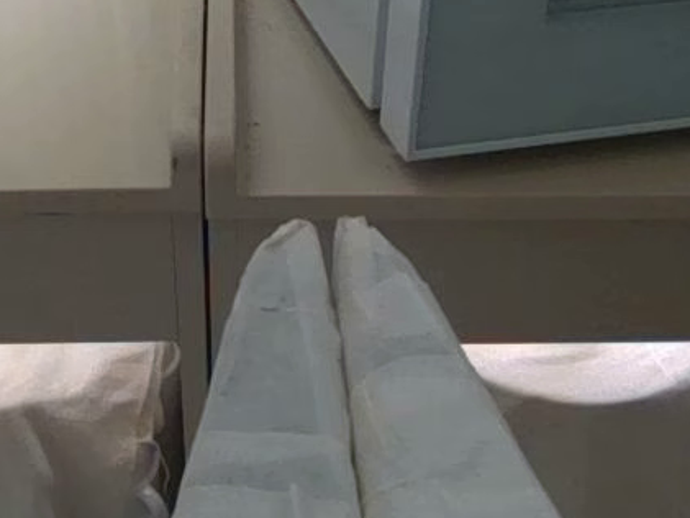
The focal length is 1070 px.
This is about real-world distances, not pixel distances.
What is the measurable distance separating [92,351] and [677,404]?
0.440 meters

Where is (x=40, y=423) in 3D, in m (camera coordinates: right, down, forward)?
(-0.229, 0.123, 0.776)

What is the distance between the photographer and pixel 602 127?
564 mm

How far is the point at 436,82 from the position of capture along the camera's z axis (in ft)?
1.695

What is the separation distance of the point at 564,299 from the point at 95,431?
0.387 meters

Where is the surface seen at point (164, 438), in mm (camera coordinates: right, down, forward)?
(-144, 142, 826)

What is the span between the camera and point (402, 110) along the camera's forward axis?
532 millimetres

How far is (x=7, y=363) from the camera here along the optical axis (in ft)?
2.623

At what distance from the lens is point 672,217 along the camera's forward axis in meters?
0.551

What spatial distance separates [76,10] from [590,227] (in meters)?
0.353

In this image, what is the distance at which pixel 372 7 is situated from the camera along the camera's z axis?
536mm

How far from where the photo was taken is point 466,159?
0.559 meters

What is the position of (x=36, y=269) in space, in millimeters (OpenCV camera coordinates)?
(-160, 6, 538)

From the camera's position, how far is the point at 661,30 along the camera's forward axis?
54.2 cm

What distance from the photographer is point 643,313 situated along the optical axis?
59.0 cm
